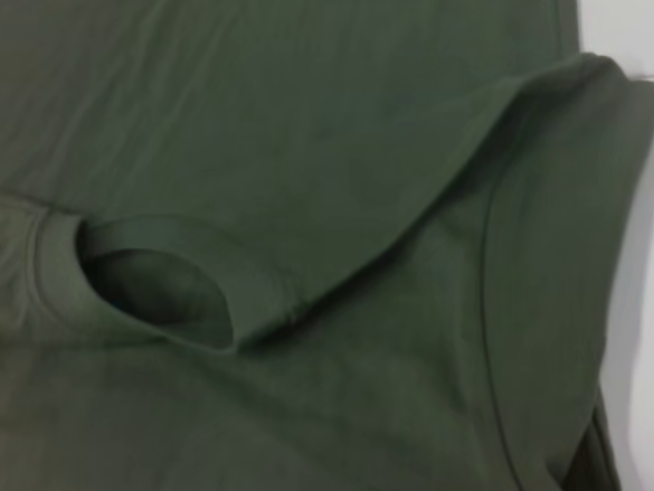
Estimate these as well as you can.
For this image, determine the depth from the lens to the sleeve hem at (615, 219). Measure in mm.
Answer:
261 millimetres
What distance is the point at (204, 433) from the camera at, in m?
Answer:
0.269 metres
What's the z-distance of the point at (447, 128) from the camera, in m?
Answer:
0.312 metres
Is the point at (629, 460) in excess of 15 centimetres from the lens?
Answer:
yes
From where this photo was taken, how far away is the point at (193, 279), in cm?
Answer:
31.3 centimetres
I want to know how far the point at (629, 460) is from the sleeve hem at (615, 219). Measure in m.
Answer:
0.091 metres
